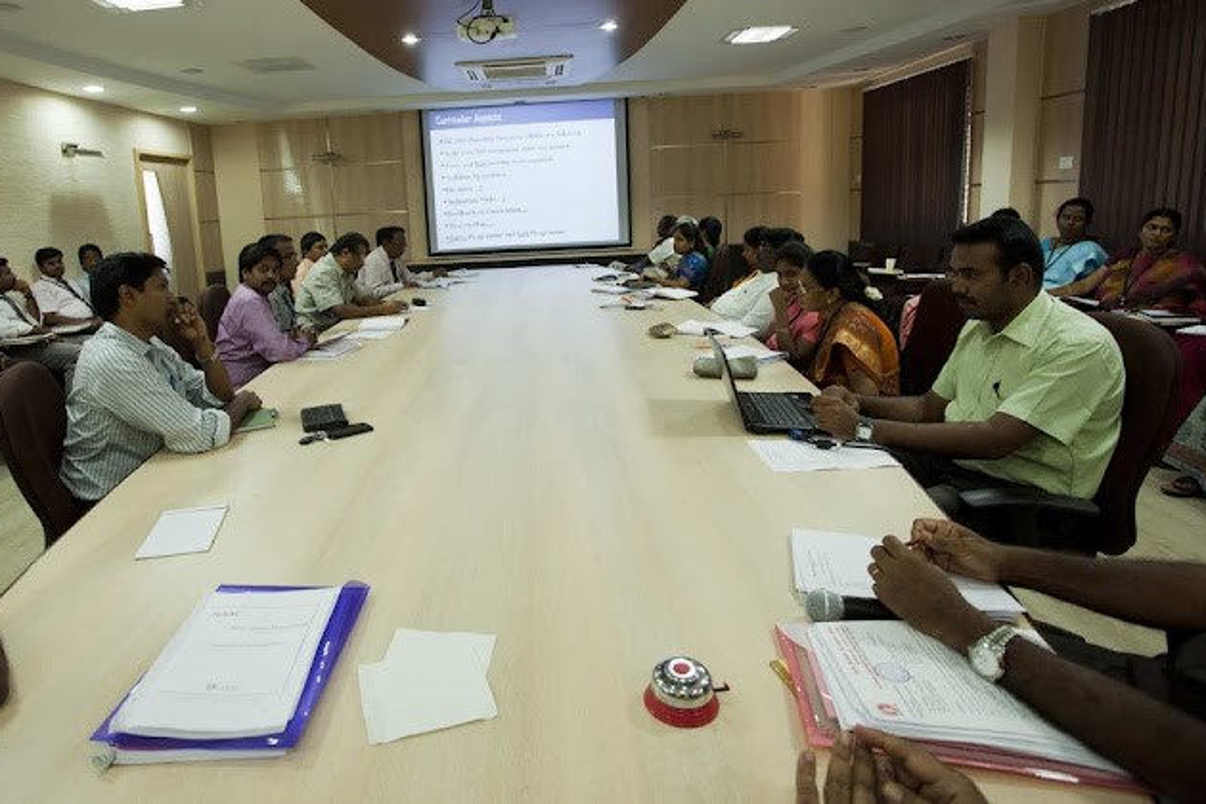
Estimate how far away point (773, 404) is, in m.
2.088
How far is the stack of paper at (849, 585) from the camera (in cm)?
122.9
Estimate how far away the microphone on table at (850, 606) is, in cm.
110.8
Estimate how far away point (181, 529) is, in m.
1.518
